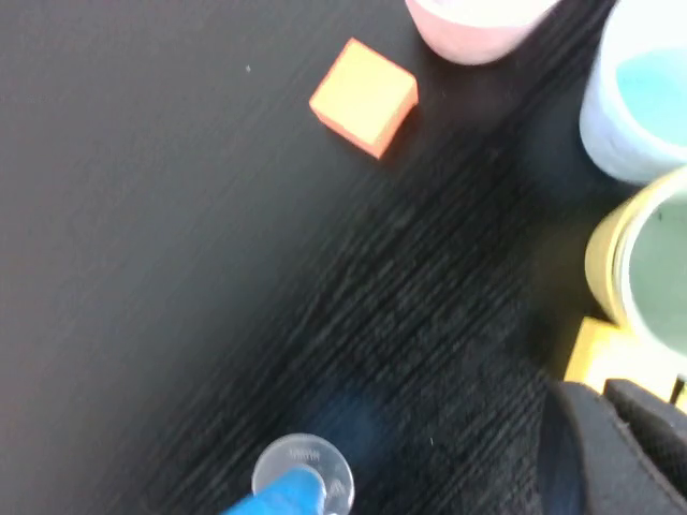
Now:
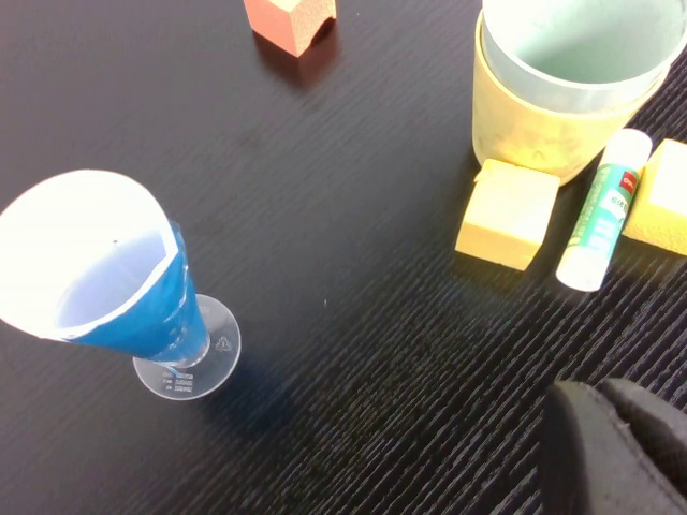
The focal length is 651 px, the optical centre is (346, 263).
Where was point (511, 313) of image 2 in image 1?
hidden
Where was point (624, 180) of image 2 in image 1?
out of view
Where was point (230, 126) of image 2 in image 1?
[310, 227]
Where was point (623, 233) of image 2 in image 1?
out of view
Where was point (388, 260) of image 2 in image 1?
[491, 382]
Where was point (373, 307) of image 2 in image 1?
[479, 434]
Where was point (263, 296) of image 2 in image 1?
[368, 424]
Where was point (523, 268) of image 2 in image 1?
hidden
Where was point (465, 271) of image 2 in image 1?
hidden
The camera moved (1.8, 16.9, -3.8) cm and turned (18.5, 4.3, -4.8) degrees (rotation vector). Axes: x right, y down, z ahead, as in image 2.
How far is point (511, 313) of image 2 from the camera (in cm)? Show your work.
Match in image 1: hidden, so can't triangulate
Depth by eye ≈ 32.1 cm
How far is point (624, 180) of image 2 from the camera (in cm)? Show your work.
Match in image 1: out of view, so can't triangulate
Depth by eye ≈ 32.4 cm
